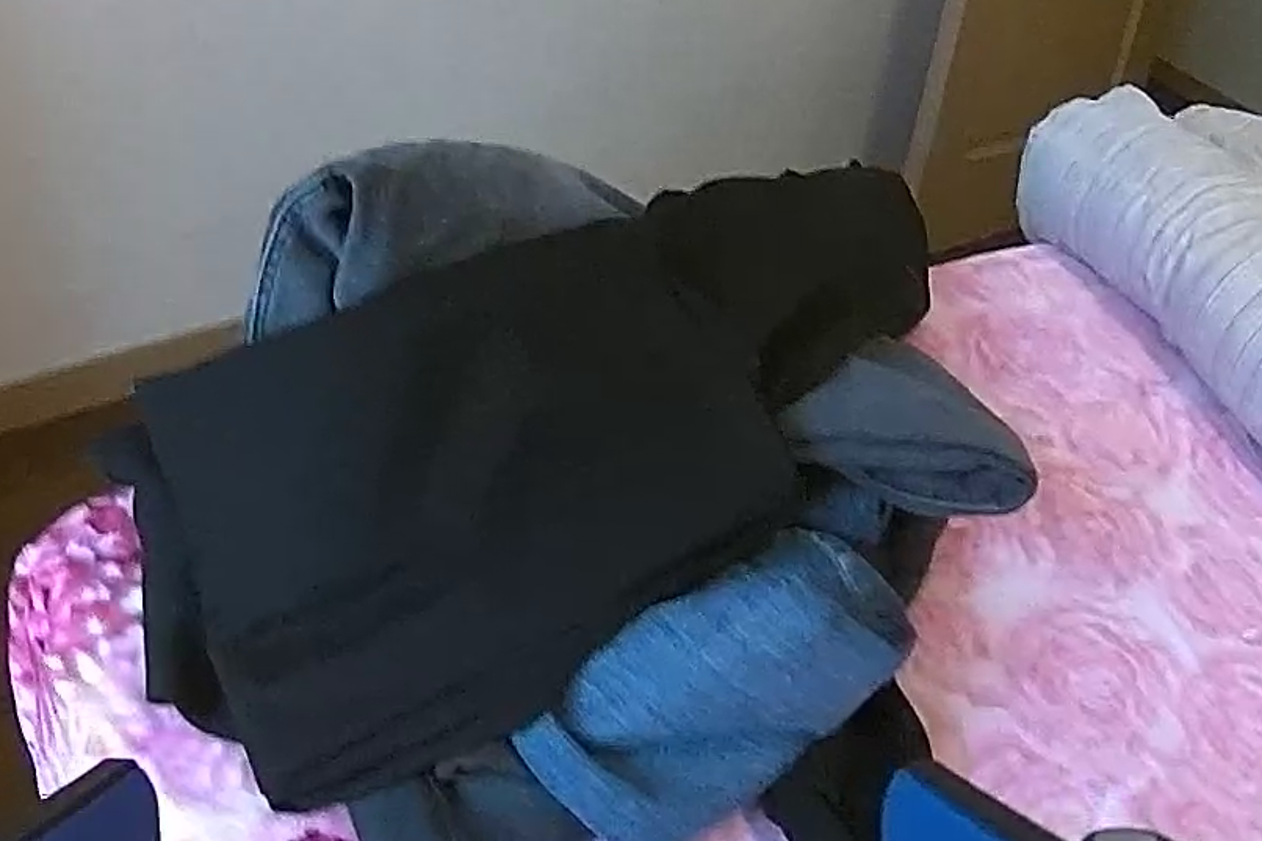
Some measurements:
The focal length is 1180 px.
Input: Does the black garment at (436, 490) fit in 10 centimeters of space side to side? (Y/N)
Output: N
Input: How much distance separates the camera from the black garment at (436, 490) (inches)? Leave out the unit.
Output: 20.8
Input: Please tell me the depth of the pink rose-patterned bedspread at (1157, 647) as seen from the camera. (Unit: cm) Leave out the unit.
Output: 68.1
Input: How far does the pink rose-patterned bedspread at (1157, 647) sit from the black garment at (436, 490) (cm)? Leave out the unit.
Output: 48.4
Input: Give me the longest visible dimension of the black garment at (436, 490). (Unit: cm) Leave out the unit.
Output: 28.5
